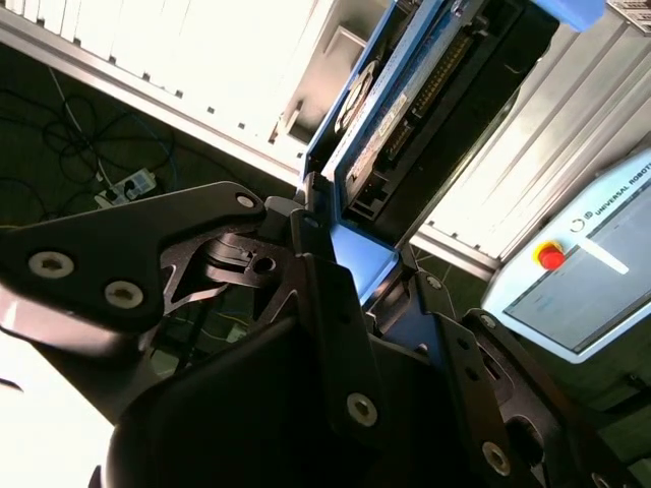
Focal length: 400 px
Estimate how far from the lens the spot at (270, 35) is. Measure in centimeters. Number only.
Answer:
43.8
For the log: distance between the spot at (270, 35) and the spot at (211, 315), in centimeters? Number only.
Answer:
147.0
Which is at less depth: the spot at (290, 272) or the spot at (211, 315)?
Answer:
spot at (290, 272)
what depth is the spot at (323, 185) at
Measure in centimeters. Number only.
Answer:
15.1
